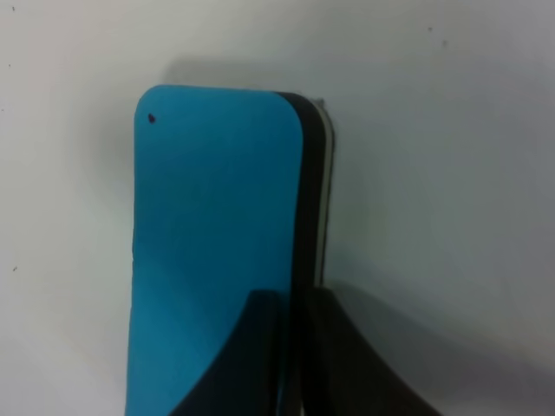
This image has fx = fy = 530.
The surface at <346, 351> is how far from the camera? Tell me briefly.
9.1 cm from the camera.
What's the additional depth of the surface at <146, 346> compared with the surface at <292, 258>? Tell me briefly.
The gap is 2.6 cm.
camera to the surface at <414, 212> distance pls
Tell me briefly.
Maybe 11.1 cm.
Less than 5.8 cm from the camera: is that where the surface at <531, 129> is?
no
